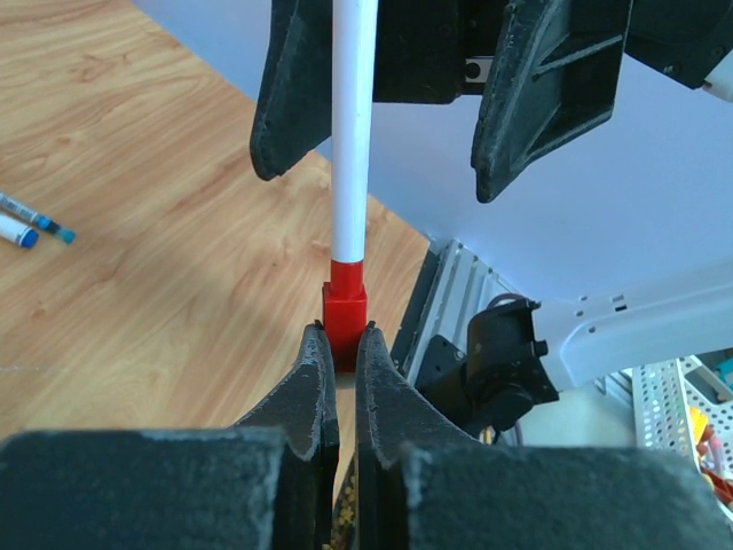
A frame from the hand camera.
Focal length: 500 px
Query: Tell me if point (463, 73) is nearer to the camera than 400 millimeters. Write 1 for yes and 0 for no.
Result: 1
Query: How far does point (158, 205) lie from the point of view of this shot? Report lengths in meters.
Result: ~0.457 meters.
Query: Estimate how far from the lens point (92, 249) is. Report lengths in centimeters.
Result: ~39.2 centimeters.
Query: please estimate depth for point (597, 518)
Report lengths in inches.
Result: ~1.2 inches.
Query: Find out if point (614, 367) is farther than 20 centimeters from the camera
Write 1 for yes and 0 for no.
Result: 1
